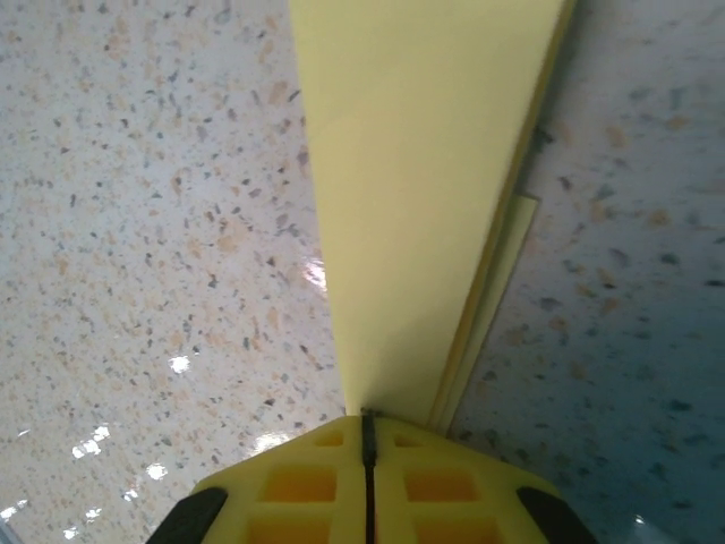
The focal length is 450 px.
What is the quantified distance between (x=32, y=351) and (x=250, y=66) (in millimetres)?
145

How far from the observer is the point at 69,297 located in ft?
0.470

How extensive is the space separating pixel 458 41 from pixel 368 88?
0.016 metres

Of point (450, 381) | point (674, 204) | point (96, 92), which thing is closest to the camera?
point (674, 204)

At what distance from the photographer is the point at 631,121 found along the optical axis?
0.061 metres

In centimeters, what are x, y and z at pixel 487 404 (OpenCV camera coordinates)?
(2.2, 2.3, 8.0)

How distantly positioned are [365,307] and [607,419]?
0.045 metres

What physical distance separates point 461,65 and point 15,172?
0.493 ft

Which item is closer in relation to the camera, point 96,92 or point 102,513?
point 96,92

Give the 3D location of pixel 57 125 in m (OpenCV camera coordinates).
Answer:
(-0.089, -0.044, 0.127)

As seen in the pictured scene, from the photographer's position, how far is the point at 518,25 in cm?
6.2

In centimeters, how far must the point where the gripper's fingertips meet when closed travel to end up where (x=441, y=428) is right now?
1.7

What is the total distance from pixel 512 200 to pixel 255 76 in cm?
5.7

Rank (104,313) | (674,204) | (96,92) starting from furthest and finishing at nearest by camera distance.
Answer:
(104,313) > (96,92) > (674,204)

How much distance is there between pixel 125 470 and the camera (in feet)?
0.490

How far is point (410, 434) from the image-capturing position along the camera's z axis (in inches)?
3.18

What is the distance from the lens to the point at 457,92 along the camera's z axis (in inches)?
2.63

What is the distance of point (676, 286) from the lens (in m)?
0.062

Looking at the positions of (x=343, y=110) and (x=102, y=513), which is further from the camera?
(x=102, y=513)

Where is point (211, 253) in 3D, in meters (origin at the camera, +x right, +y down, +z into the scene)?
(-0.037, -0.006, 0.107)

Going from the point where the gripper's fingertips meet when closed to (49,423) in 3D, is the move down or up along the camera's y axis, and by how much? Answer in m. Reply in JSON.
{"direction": "down", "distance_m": 0.022}

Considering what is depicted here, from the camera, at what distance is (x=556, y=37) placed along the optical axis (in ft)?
0.203

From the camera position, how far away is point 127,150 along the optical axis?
0.114 meters

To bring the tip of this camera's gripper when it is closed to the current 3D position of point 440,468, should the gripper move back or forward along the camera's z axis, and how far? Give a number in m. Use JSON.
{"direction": "back", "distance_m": 0.022}

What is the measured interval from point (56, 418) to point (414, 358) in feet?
0.518

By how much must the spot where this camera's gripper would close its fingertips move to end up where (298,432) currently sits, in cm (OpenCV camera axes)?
(-1.7, 0.2, 1.2)

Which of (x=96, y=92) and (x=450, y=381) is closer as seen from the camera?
(x=450, y=381)
